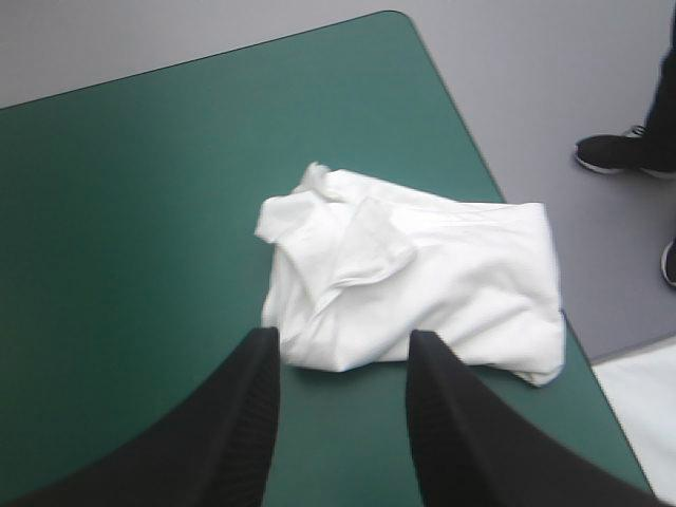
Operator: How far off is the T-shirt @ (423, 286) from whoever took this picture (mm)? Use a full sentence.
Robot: From the look of it, the T-shirt @ (423, 286) is 461 millimetres from the camera.
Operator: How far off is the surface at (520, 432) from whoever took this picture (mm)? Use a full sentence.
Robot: From the look of it, the surface at (520, 432) is 78 millimetres from the camera.
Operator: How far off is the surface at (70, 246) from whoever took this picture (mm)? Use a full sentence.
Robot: From the look of it, the surface at (70, 246) is 535 millimetres from the camera.
